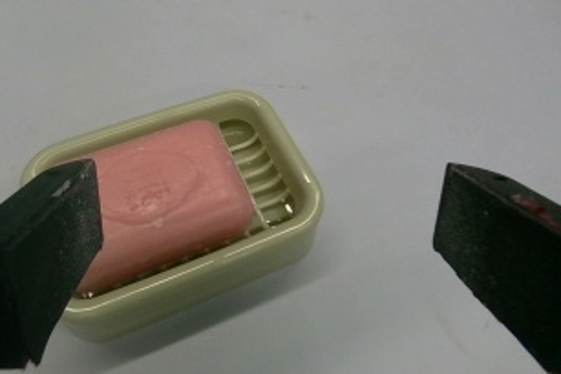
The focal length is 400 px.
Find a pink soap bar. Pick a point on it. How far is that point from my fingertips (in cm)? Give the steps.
Where the fingertips would meet: at (262, 183), depth ≈ 11.4 cm
Pink soap bar: at (176, 201), depth ≈ 15.6 cm
Forward = object depth - fingertip depth = 15.6 - 11.4 = 4.2 cm
Right of the fingertips ≈ -3.0 cm
Down from the fingertips ≈ 1.0 cm
Distance = sqrt(forward^2 + right^2 + down^2) = sqrt(4.2^2 + (-3.0)^2 + 1.0^2) = 5.3 cm
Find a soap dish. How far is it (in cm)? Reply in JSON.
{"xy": [106, 316], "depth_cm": 14.8}
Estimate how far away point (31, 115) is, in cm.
23.2
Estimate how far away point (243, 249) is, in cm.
15.8
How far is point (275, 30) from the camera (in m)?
0.28
